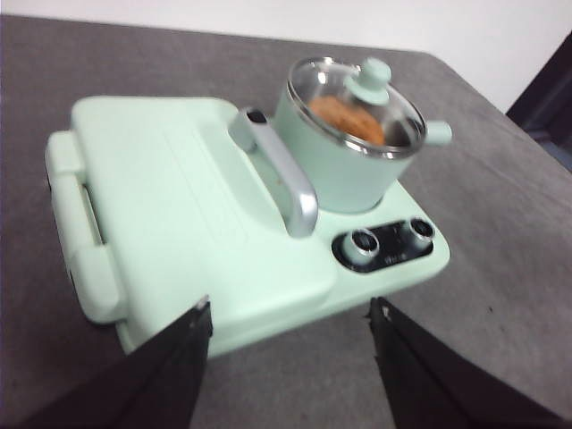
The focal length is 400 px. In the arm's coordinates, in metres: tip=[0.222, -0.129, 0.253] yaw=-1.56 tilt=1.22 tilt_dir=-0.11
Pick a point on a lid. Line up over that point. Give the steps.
Lid: at (372, 85)
Where the gripper would land: below the picture
Error right in the picture ~ 0.092 m
Error up in the picture ~ 0.307 m
Picture right, in the arm's axes = (cos(yaw), sin(yaw)) = (cos(-1.56), sin(-1.56)) = (0.011, -1.000)
Picture up, in the arm's axes = (-sin(yaw), cos(yaw)) = (1.000, 0.011)
Move = error right * picture right + error up * picture up = 0.092 * (0.011, -1.000) + 0.307 * (1.000, 0.011) = (0.308, -0.089) m
Goal = tip + move = (0.222, -0.129) + (0.308, -0.089) = (0.530, -0.218) m
Distance to move = sqrt(0.308**2 + (-0.089)**2) = 0.321 m
Already lined up (within 0.02 m)? 0.321 >= 0.02, so no
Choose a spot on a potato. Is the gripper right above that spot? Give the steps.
Potato: at (346, 119)
Where the gripper would land: below the picture
Error right in the picture ~ 0.080 m
Error up in the picture ~ 0.299 m
Picture right, in the arm's axes = (cos(yaw), sin(yaw)) = (cos(-1.56), sin(-1.56)) = (0.011, -1.000)
Picture up, in the arm's axes = (-sin(yaw), cos(yaw)) = (1.000, 0.011)
Move = error right * picture right + error up * picture up = 0.080 * (0.011, -1.000) + 0.299 * (1.000, 0.011) = (0.300, -0.077) m
Goal = tip + move = (0.222, -0.129) + (0.300, -0.077) = (0.522, -0.206) m
Distance to move = sqrt(0.300**2 + (-0.077)**2) = 0.310 m
Lined up (within 0.02 m)? 0.310 >= 0.02, so no
